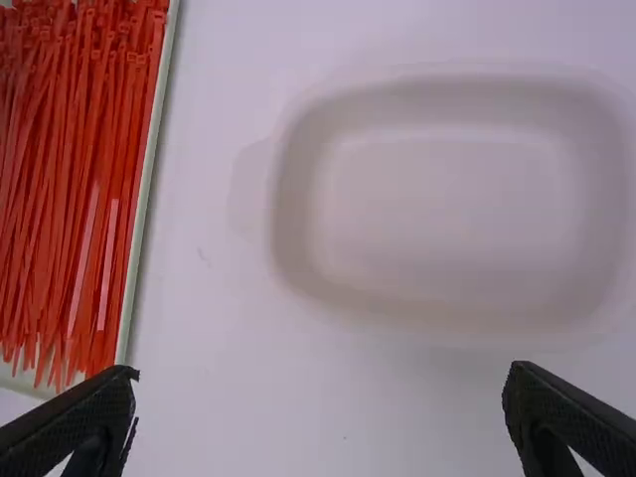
Taking 0.1 meters as the threshold, is the spot at pixel 291,410 beyond it from the camera? (yes/no) -> Yes.
Taking 0.51 meters as the threshold, is the spot at pixel 481,399 beyond it from the camera? (yes/no) -> No.
Taking 0.1 meters as the threshold, is the spot at pixel 494,72 beyond it from the camera? (yes/no) -> Yes.
Taking 0.4 meters as the threshold, is the white dish at 447,199 beyond it from the camera? (yes/no) -> No.
Taking 0.2 meters as the threshold, is the spot at pixel 32,135 beyond it from the camera? (yes/no) -> Yes.
Taking 0.2 meters as the threshold, is the spot at pixel 58,214 beyond it from the camera? (yes/no) -> Yes.
So how far away from us is the spot at pixel 147,126 in this picture? -> 0.308 meters.
How far from the camera would you say the spot at pixel 139,436 is? -> 0.293 meters.
